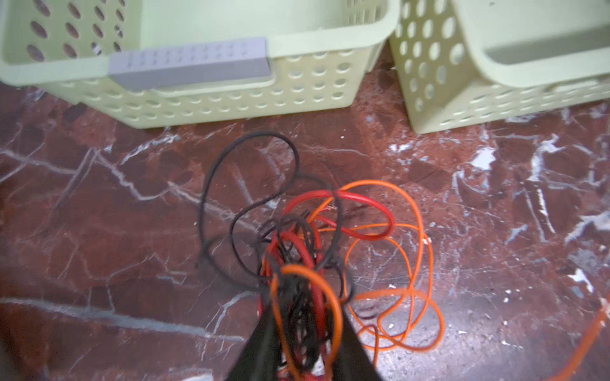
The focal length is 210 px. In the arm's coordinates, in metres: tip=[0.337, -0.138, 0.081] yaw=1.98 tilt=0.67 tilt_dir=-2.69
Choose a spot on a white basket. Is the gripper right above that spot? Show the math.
White basket: at (549, 70)
Spot straight below the gripper: (305, 280)
Offset right in the picture ~ 0.108 m
Offset up in the picture ~ 0.095 m
Picture right, in the arm's axes = (cos(yaw), sin(yaw)) = (cos(1.98), sin(1.98)) = (-0.398, 0.917)
Picture up, in the arm's axes = (-sin(yaw), cos(yaw)) = (-0.917, -0.398)
Move = offset right * picture right + offset up * picture up = 0.108 * (-0.398, 0.917) + 0.095 * (-0.917, -0.398) = (-0.130, 0.061) m
Target = tip + move = (0.337, -0.138) + (-0.130, 0.061) = (0.207, -0.077) m
Length of the move = sqrt((-0.130)**2 + 0.061**2) = 0.144 m
Lined up (within 0.02 m)? 0.144 >= 0.02, so no
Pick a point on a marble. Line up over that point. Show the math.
Marble: at (113, 308)
Spot straight below the gripper: (305, 280)
Offset right in the picture ~ -0.154 m
Offset up in the picture ~ -0.020 m
Picture right, in the arm's axes = (cos(yaw), sin(yaw)) = (cos(1.98), sin(1.98)) = (-0.398, 0.917)
Picture up, in the arm's axes = (-sin(yaw), cos(yaw)) = (-0.917, -0.398)
Move = offset right * picture right + offset up * picture up = -0.154 * (-0.398, 0.917) + (-0.020) * (-0.917, -0.398) = (0.080, -0.133) m
Target = tip + move = (0.337, -0.138) + (0.080, -0.133) = (0.417, -0.271) m
Length of the move = sqrt(0.080**2 + (-0.133)**2) = 0.155 m
Lined up to begin with (within 0.02 m)? 0.155 >= 0.02, so no
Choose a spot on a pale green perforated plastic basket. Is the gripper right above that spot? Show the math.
Pale green perforated plastic basket: at (62, 40)
Spot straight below the gripper: (305, 280)
Offset right in the picture ~ -0.156 m
Offset up in the picture ~ 0.148 m
Picture right, in the arm's axes = (cos(yaw), sin(yaw)) = (cos(1.98), sin(1.98)) = (-0.398, 0.917)
Picture up, in the arm's axes = (-sin(yaw), cos(yaw)) = (-0.917, -0.398)
Move = offset right * picture right + offset up * picture up = -0.156 * (-0.398, 0.917) + 0.148 * (-0.917, -0.398) = (-0.074, -0.202) m
Target = tip + move = (0.337, -0.138) + (-0.074, -0.202) = (0.263, -0.340) m
Length of the move = sqrt((-0.074)**2 + (-0.202)**2) = 0.215 m
Lined up (within 0.02 m)? 0.215 >= 0.02, so no
